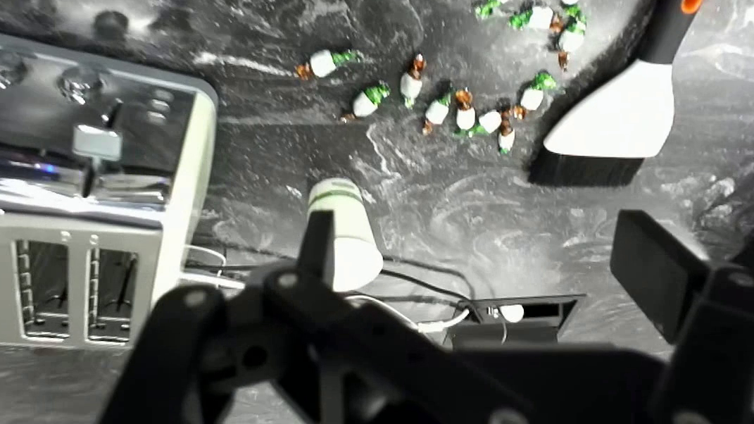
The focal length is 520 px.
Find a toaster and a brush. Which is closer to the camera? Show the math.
Toaster: at (70, 134), depth ≈ 39.8 cm
Brush: at (611, 132), depth ≈ 58.2 cm
Depths: 39.8 < 58.2
Closer to the camera: toaster
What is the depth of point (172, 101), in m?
0.457
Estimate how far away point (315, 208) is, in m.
0.590
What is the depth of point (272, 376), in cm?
11.6
